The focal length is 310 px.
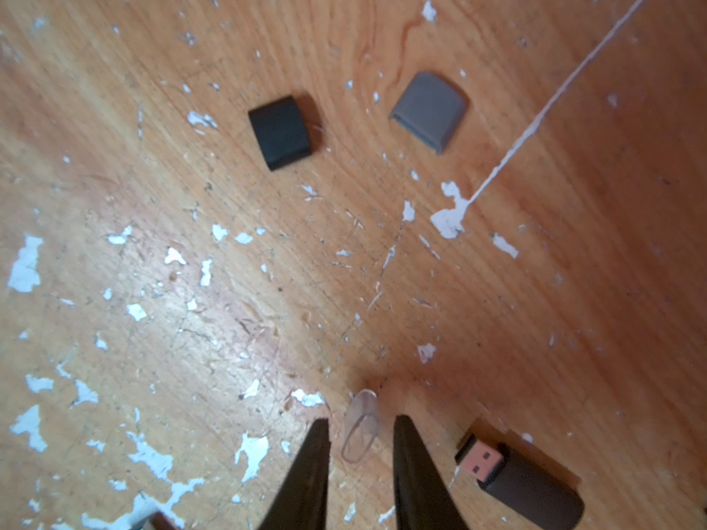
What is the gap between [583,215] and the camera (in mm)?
102

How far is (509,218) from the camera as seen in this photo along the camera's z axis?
0.336 feet

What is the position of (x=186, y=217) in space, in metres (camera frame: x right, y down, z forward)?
(-0.054, -0.015, 0.104)

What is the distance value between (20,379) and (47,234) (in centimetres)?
5.1

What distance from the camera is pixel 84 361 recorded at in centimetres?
11.4

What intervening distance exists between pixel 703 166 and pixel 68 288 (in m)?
0.215

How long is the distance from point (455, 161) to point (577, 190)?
0.138 feet

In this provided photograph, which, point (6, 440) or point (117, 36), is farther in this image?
point (6, 440)

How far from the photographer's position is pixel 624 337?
0.109 meters

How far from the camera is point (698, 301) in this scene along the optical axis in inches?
4.19

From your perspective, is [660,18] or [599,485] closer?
[660,18]

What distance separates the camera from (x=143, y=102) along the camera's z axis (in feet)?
0.322

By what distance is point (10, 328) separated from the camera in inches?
4.44

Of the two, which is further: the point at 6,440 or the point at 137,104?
the point at 6,440

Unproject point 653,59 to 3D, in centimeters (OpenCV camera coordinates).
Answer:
(9.4, -6.0, 9.3)

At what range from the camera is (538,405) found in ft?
0.377

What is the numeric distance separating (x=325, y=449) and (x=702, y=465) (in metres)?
0.149

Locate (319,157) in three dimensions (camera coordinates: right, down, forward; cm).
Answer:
(-1.1, -3.2, 10.0)

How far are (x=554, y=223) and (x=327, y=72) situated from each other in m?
0.087

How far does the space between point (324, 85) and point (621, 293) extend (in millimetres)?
120

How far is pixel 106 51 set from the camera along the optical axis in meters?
0.096
